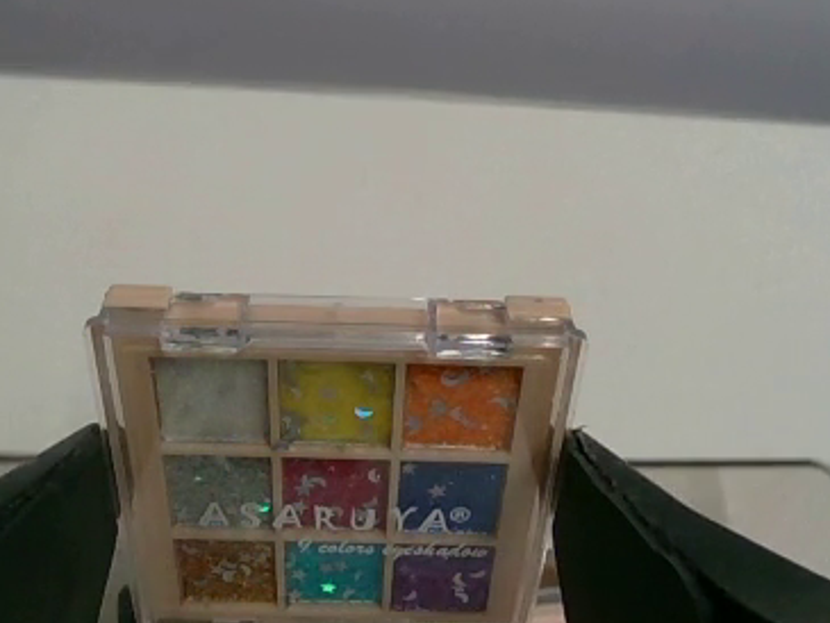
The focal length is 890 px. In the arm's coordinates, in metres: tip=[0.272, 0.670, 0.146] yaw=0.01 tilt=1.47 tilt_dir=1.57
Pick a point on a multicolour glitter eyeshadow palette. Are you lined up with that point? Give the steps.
Multicolour glitter eyeshadow palette: at (335, 464)
Spot straight below the gripper: (335, 451)
Error right in the image ≈ -0.001 m
Error up in the image ≈ -0.008 m
Image right, in the arm's axes = (cos(yaw), sin(yaw)) = (cos(0.01), sin(0.01)) = (1.000, 0.010)
Image up, in the arm's axes = (-sin(yaw), cos(yaw)) = (-0.010, 1.000)
Move = error right × image right + error up × image up = -0.001 × (1.000, 0.010) + (-0.008) × (-0.010, 1.000) = (-0.001, -0.008) m
New position = tip + move = (0.272, 0.670) + (-0.001, -0.008) = (0.271, 0.662) m
Distance to move = √((-0.001)² + (-0.008)²) = 0.008 m
Lined up (within 0.02 m)? 0.008 < 0.02, so yes
